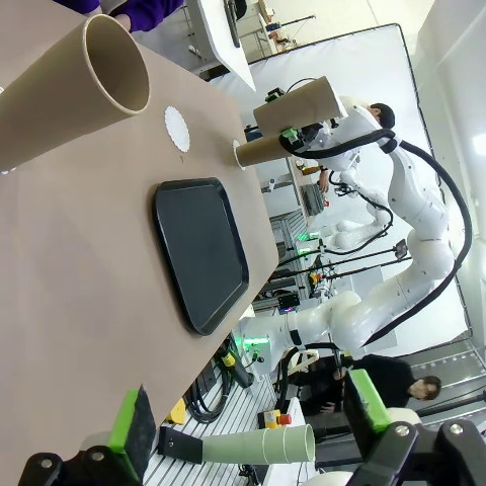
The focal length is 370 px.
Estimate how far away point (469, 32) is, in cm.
251.8
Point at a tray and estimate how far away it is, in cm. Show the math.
Pixel: (192, 215)
Endpoints: (181, 180), (223, 316)
Size in pixels = √((223 − 181)² + (316 − 180)²) = 142 px
Actual size ≈ 27.9 cm
Depth = focal length × actual size ÷ size in pixels = 370 × 27.9 ÷ 142 = 72.7 cm
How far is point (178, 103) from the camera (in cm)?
75.5
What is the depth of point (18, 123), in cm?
22.6
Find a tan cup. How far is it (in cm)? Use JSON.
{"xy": [87, 83], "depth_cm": 20.3}
